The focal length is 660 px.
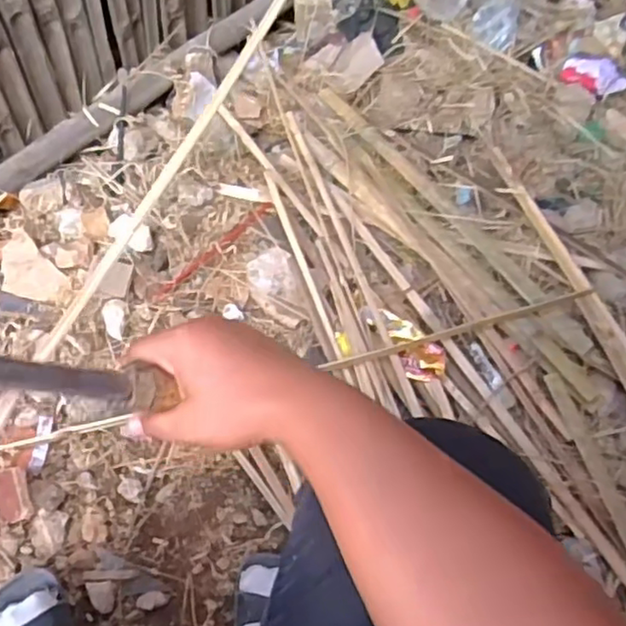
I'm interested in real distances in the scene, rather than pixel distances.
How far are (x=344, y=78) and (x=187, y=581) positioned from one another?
2.672ft

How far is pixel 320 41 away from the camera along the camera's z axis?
1183 mm

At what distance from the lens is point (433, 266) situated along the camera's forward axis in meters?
0.964

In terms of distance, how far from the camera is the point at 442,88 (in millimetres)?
1160

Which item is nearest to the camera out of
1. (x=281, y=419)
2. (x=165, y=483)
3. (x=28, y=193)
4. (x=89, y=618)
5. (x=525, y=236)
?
(x=281, y=419)

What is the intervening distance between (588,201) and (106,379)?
862 millimetres

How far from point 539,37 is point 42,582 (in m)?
1.164

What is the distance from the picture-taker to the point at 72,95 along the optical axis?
941 millimetres

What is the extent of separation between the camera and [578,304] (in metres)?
0.943

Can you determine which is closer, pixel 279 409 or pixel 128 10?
pixel 279 409

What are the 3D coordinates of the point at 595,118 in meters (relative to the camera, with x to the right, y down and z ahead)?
(0.455, -0.316, 1.149)

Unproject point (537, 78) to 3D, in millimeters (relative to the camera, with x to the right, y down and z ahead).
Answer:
(374, -395, 1182)

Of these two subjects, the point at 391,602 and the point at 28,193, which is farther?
the point at 28,193

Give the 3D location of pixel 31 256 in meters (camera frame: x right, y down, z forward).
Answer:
(-0.374, -0.076, 0.836)

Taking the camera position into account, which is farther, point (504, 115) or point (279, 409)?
point (504, 115)

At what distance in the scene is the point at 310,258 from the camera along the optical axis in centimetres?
93.9

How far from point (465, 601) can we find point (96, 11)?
89.0 cm

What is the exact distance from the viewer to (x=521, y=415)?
885 mm

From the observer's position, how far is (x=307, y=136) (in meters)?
1.035

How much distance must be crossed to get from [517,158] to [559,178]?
0.073 meters

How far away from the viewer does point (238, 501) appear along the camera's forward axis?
806 millimetres

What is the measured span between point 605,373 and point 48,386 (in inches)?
29.63

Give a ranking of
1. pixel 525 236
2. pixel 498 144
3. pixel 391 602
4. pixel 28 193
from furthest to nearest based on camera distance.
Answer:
pixel 498 144 > pixel 525 236 > pixel 28 193 > pixel 391 602
